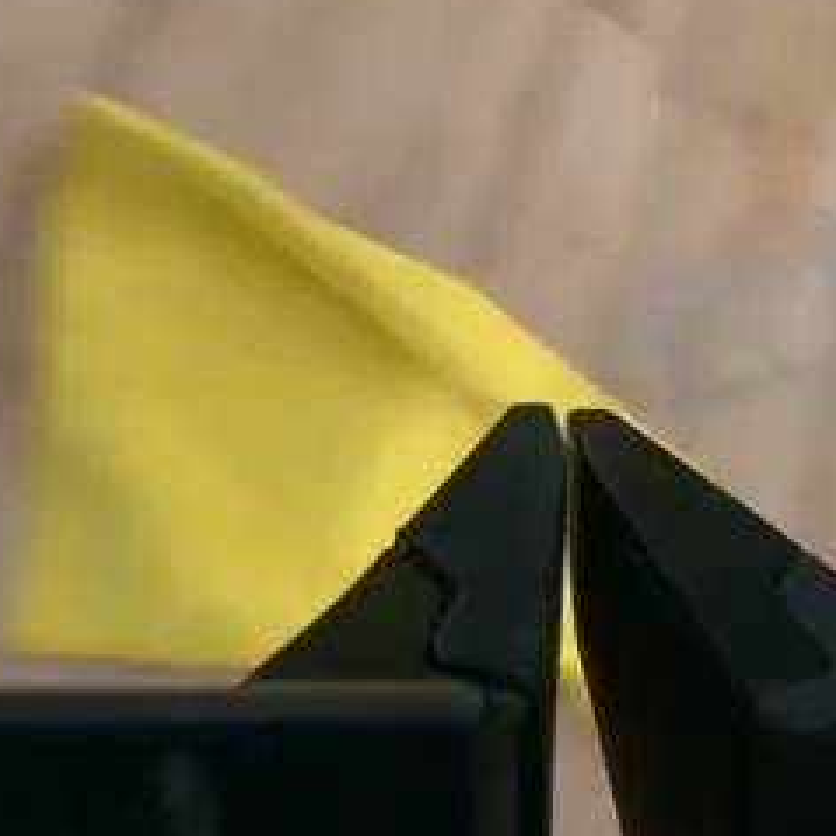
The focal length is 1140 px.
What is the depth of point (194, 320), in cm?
38.6
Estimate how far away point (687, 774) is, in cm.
6.9
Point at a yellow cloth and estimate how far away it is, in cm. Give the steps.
Position in the image: (278, 372)
Opposite edges: (147, 658), (358, 235)
Size in pixels = √((358 - 147)² + (658 - 235)²) = 473 px
Actual size ≈ 15.8 cm
Depth = focal length × actual size / size in pixels = 1140 × 15.8 / 473 = 38.1 cm
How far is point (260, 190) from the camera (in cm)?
39.7
